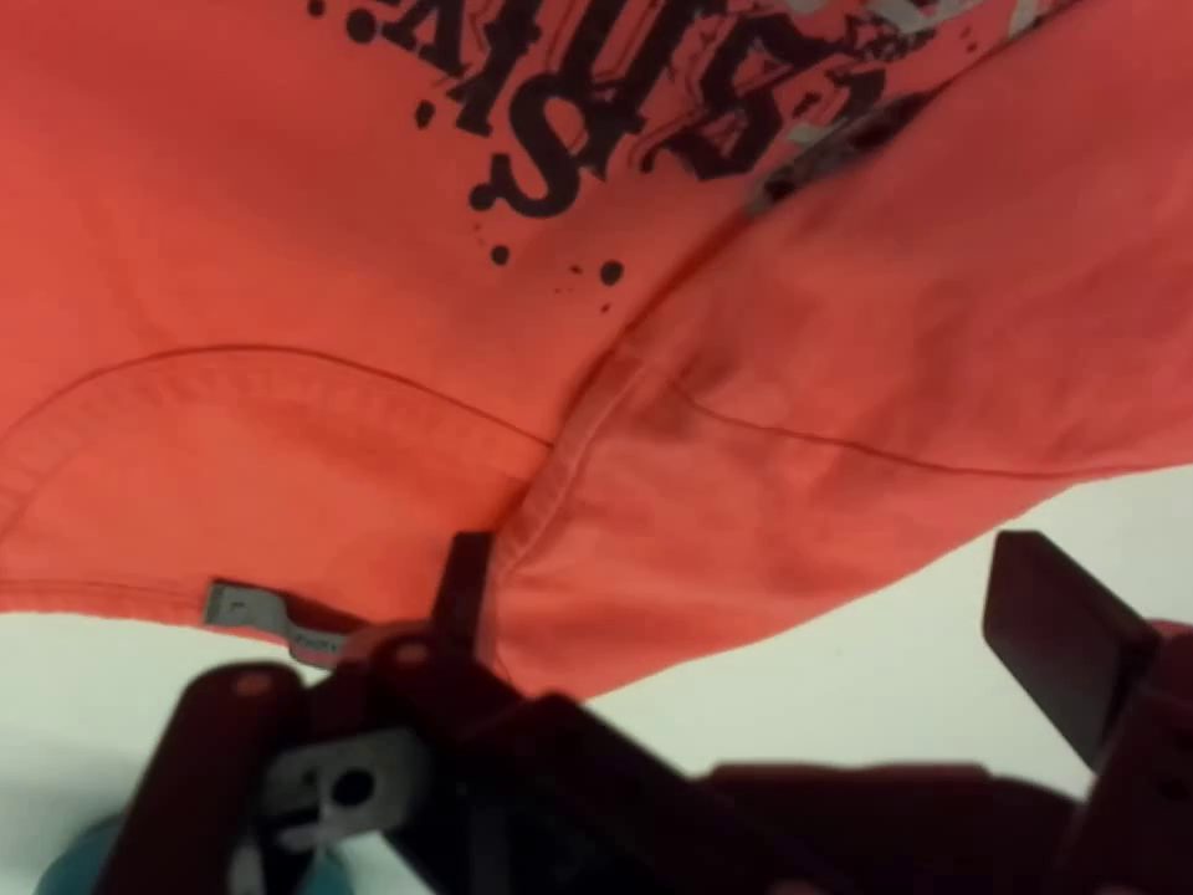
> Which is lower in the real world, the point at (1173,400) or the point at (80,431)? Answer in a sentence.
It's the point at (80,431).
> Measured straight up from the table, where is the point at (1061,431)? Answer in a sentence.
Its height is 2.1 cm.
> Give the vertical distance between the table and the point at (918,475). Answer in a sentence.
Its height is 2.1 cm.
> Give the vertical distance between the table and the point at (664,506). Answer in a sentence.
Its height is 1.6 cm.
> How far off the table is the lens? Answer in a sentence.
The camera is at 17.3 cm.
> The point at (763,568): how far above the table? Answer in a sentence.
Its height is 2.2 cm.
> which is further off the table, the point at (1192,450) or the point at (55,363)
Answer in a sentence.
It's the point at (1192,450).
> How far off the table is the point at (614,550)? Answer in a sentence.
It's 1.6 cm up.
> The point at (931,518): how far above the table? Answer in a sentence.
Its height is 2.3 cm.
